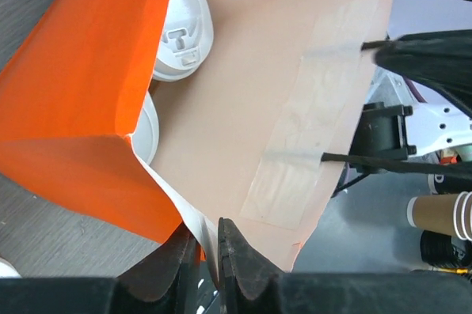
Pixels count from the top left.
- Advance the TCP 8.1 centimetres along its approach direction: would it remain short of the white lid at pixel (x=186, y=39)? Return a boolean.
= True
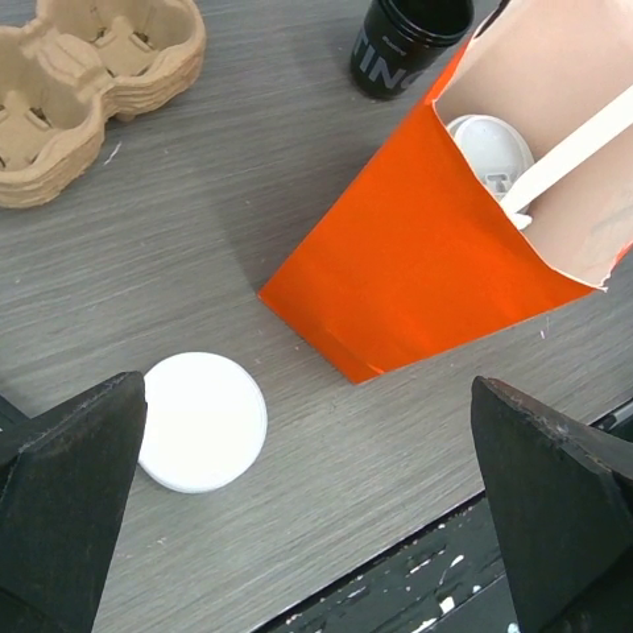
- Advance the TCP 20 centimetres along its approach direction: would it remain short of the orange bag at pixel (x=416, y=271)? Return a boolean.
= False
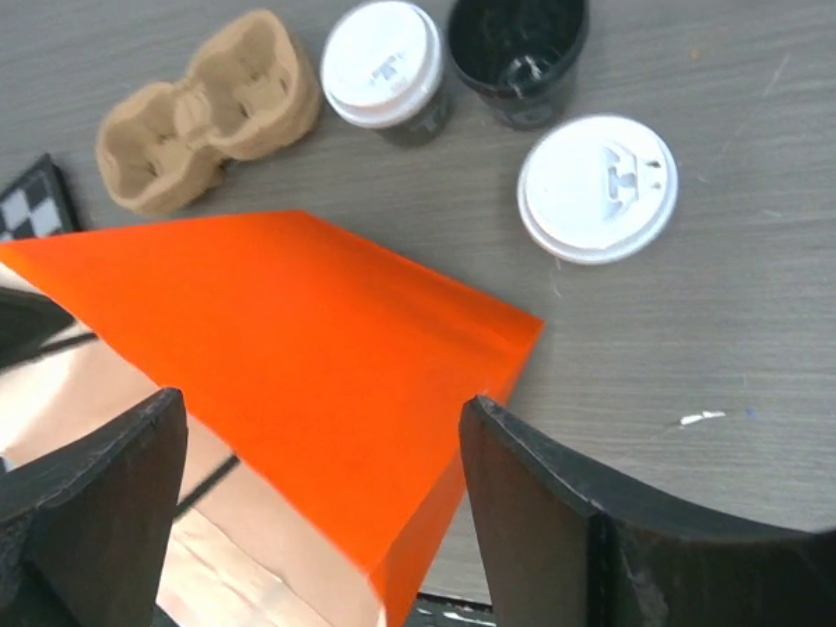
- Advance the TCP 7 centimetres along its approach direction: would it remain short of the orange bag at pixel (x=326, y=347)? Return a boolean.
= True
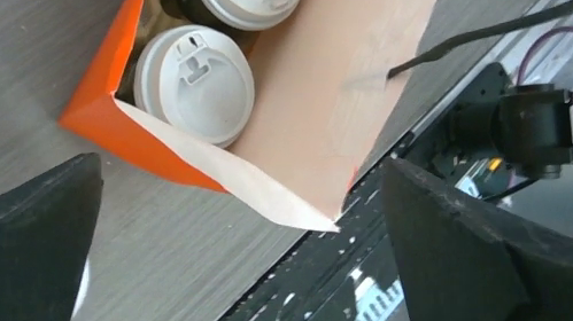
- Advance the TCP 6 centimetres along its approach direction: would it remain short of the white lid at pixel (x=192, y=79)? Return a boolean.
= True
